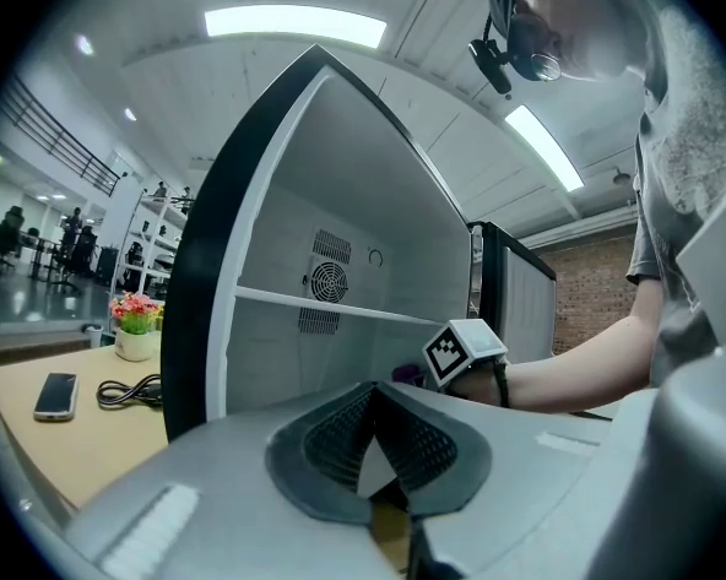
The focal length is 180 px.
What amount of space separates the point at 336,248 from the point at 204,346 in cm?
32.4

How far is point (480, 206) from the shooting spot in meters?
2.43

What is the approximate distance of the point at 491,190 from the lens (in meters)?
2.03

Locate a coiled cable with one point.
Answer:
[130,393]

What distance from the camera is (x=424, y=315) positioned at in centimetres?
38.6

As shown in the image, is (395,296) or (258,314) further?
(395,296)

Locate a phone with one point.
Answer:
[57, 397]

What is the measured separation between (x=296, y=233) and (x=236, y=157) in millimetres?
245

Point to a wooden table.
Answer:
(49, 456)

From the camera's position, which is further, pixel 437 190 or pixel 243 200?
pixel 437 190

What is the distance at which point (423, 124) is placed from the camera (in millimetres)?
1413

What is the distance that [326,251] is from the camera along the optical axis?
35.7 centimetres

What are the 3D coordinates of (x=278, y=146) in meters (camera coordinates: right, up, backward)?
(-0.050, 0.084, -0.089)

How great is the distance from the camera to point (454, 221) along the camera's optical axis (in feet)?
1.03

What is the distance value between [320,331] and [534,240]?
3.46 metres

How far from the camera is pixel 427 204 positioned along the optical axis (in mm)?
279

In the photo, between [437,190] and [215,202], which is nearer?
[215,202]

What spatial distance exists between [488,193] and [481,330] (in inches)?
110.84

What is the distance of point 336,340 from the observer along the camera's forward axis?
1.238 feet

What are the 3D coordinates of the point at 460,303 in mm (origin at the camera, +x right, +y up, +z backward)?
(193, -26, -339)
